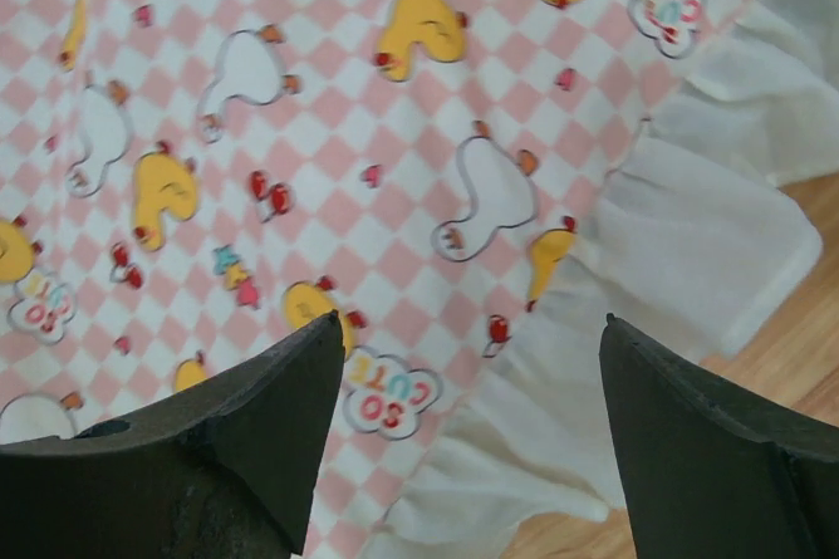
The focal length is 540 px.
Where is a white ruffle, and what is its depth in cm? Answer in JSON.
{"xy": [698, 248], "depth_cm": 22.5}
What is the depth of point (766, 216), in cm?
21.8
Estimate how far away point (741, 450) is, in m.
0.072
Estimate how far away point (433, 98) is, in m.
0.227
